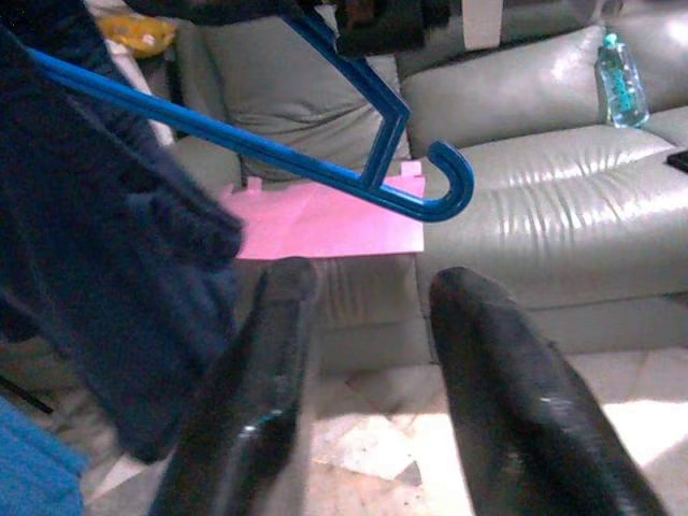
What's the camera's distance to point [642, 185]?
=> Approximately 0.775 metres.
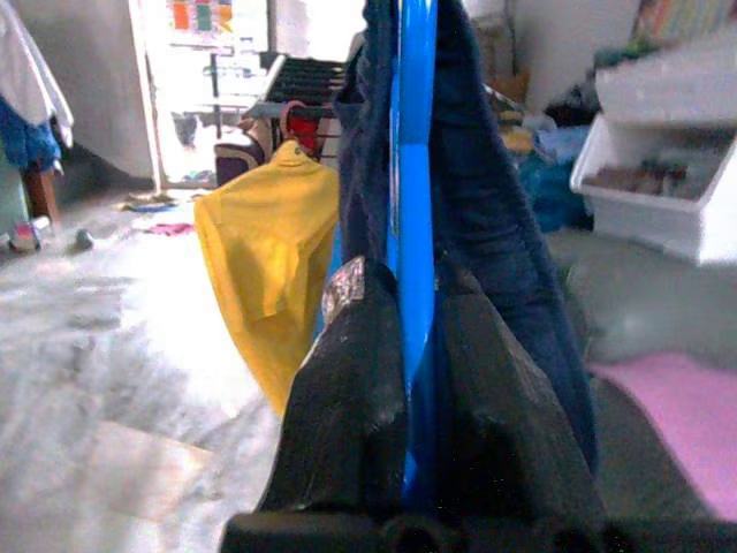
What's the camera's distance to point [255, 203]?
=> Approximately 0.765 metres.
